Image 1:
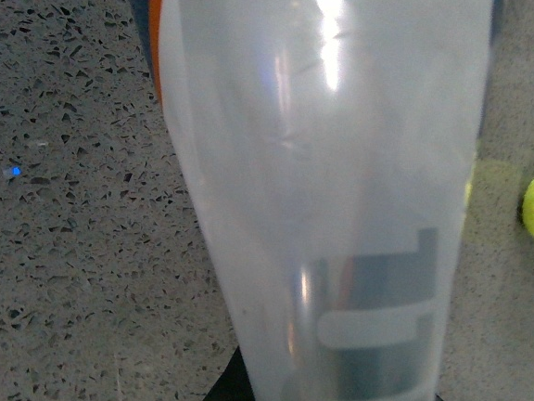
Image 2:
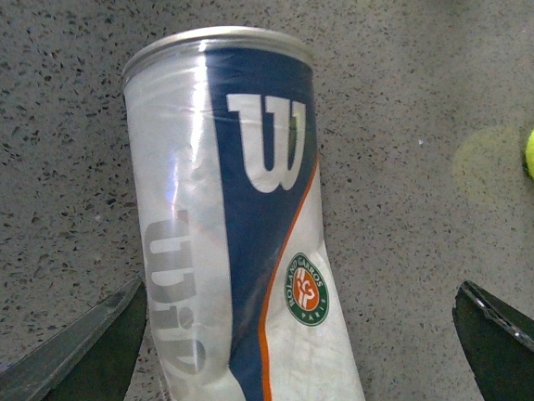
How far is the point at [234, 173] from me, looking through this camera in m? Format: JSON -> {"estimate_m": 0.111}
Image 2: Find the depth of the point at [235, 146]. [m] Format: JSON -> {"estimate_m": 0.110}
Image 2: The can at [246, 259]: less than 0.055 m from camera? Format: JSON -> {"estimate": false}
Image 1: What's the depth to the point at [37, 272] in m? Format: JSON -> {"estimate_m": 0.110}
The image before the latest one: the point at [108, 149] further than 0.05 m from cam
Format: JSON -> {"estimate": true}
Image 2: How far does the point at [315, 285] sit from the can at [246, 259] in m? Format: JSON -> {"estimate_m": 0.040}
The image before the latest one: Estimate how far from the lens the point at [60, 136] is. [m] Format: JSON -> {"estimate_m": 0.112}
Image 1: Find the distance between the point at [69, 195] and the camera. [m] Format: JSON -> {"estimate_m": 0.114}
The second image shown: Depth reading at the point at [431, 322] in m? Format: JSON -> {"estimate_m": 0.230}
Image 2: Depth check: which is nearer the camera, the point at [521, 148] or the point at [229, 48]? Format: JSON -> {"estimate": "point at [229, 48]"}
